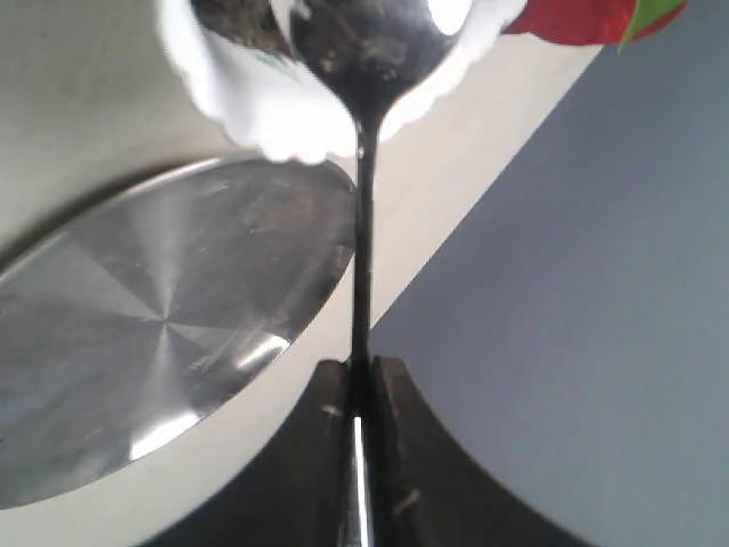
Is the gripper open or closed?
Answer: It looks closed, on a handle.
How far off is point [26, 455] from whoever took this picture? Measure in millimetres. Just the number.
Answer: 307
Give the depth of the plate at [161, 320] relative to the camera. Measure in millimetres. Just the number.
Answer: 309
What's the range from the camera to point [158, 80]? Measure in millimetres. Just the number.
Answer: 200
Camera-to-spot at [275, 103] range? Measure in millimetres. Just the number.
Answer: 133
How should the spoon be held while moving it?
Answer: Firmly by its handle, keeping it steady.
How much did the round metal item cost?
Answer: Can't tell from the photo.
